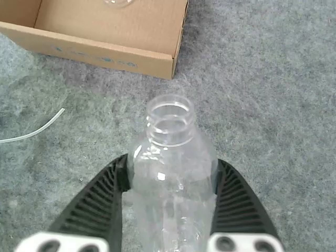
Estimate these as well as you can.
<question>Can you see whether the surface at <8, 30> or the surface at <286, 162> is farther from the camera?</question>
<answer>the surface at <286, 162></answer>
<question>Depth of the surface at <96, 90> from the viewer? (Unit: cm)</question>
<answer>24.8 cm</answer>
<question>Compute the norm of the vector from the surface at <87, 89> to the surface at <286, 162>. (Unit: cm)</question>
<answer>22.2 cm</answer>
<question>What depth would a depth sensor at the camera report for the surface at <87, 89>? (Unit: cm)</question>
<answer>24.8 cm</answer>
